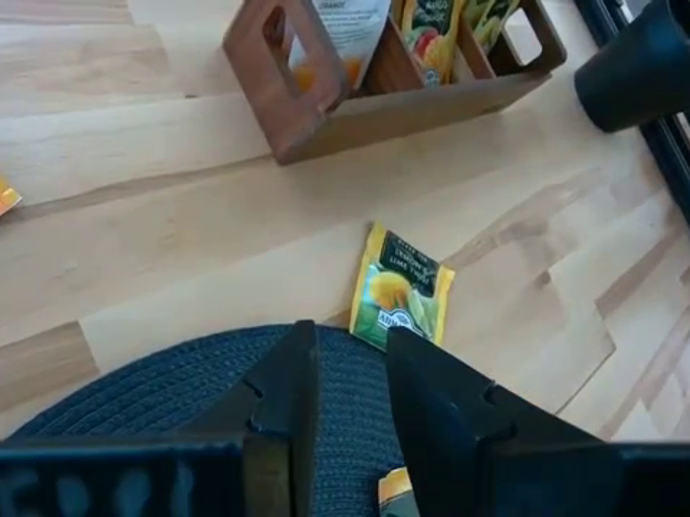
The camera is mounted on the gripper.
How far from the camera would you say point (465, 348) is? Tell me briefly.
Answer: Point (465, 348) is at a depth of 0.292 meters.
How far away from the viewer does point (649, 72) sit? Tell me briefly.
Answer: The picture puts point (649, 72) at a depth of 0.449 meters.
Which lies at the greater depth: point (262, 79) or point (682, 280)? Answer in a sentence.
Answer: Of the pair point (262, 79) and point (682, 280), the one farther out is point (682, 280).
